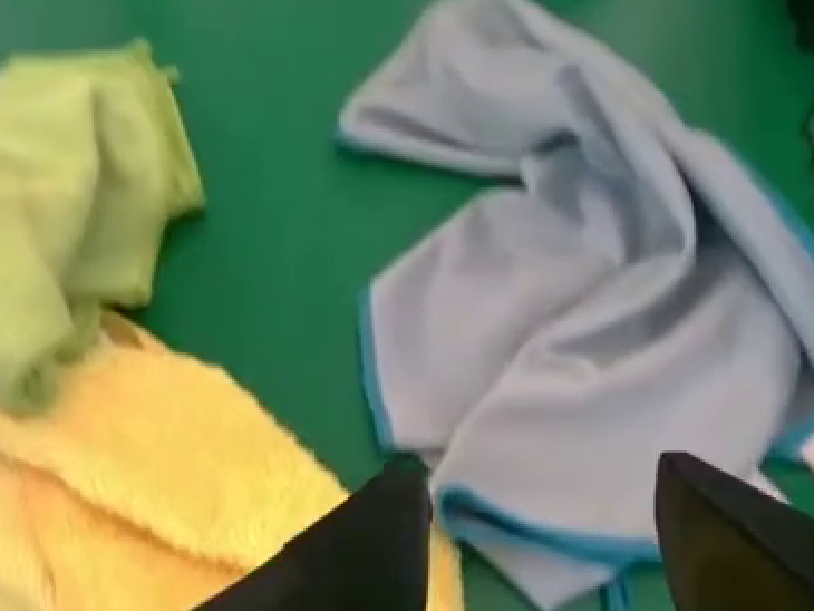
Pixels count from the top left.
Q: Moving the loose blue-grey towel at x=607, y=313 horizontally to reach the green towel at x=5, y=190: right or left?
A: Left.
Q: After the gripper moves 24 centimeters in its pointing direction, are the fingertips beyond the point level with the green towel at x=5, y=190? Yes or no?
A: Yes.
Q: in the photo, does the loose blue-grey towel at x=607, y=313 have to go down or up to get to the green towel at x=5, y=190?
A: Up.
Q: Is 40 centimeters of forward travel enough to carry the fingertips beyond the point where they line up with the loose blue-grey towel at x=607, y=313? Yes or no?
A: Yes.
